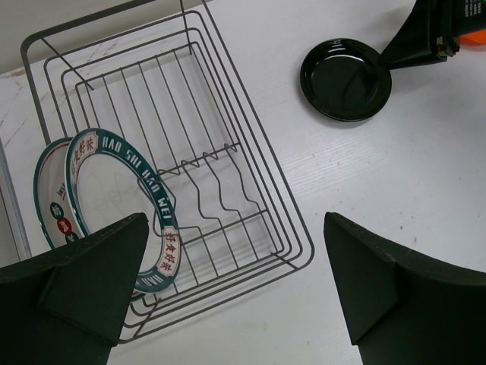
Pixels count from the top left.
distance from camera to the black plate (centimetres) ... 49.0
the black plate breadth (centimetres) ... 14.8
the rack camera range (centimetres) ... 49.0
